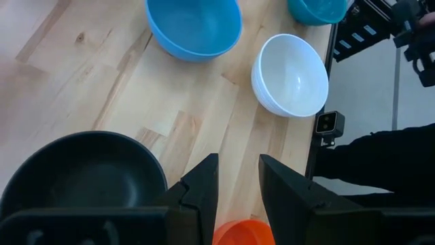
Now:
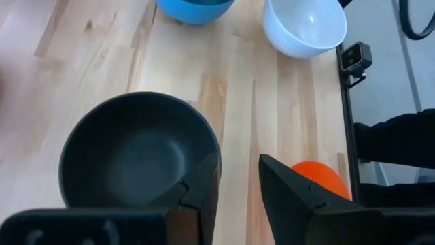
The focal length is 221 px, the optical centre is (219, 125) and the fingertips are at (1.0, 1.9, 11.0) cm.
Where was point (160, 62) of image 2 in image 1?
[141, 89]
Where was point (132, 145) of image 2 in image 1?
[89, 173]
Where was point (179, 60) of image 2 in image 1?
[162, 90]
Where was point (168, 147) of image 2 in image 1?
[123, 182]
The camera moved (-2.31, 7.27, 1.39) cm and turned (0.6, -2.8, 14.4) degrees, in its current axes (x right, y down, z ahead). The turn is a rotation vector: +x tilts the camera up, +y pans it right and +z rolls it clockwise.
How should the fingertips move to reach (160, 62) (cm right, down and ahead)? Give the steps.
In image 1: (141, 89)
Lens distortion: small
Without the rotation = (141, 89) rotated by (-0.6, 2.8, -14.4) degrees = (147, 111)
Disparity in y = 111 − 62 = 49 px
Pixels from centre = 111 − 125 = -14 px
Depth = (focal length × move down − pixels from centre × move ahead) / disparity = (221 × 7.27 − (-14) × 1.39) / 49 = (1606.67 − (-19.46)) / 49 = 1626.13 / 49 = 33.2 cm
Right of the camera = (x − centre x) × depth / focal length = (160 − 219) × 33.2 / 221 = -8.9 cm
Down from the camera = (y − centre y) × depth / focal length = (62 − 125) × 33.2 / 221 = -9.5 cm
From the fingertips = (right, down, depth) − fingertips = (-8.9, -9.5, 33.2) − (1.0, 1.9, 11.0) = (-9.9, -11.4, 22.2) cm
Is that point where the fingertips would close? no
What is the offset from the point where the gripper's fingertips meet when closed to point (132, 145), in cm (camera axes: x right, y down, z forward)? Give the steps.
In image 1: (89, 173)
Lens distortion: small
Without the rotation = (89, 173) rotated by (-0.6, 2.8, -14.4) degrees = (118, 203)
Disparity in y = 203 − 145 = 58 px
Pixels from centre = 203 − 125 = 78 px
Depth = (focal length × move down − pixels from centre × move ahead) / disparity = (221 × 7.27 − 78 × 1.39) / 58 = (1606.67 − 108.42) / 58 = 1498.25 / 58 = 25.8 cm
Right of the camera = (x − centre x) × depth / focal length = (132 − 219) × 25.8 / 221 = -10.2 cm
Down from the camera = (y − centre y) × depth / focal length = (145 − 125) × 25.8 / 221 = 2.3 cm
From the fingertips = (right, down, depth) − fingertips = (-10.2, 2.3, 25.8) − (1.0, 1.9, 11.0) = (-11.2, 0.4, 14.8) cm
Is that point where the fingertips would close? no
